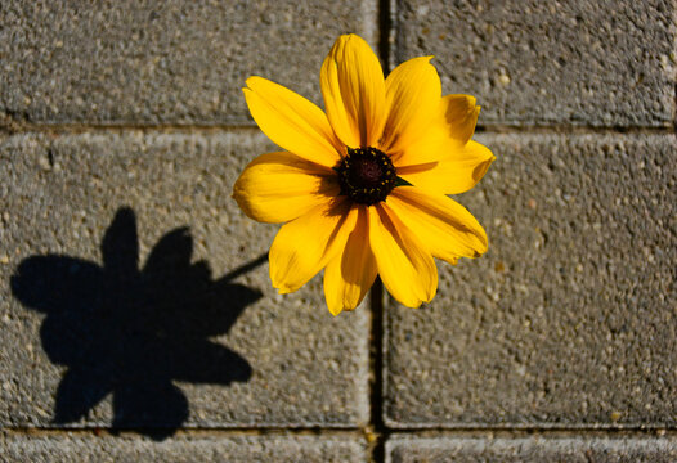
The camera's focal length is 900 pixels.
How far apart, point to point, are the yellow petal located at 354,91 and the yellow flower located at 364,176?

2.7 cm

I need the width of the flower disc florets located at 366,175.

1.7 cm

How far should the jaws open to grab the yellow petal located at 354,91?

1.8 cm

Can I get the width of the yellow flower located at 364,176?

8.0 cm

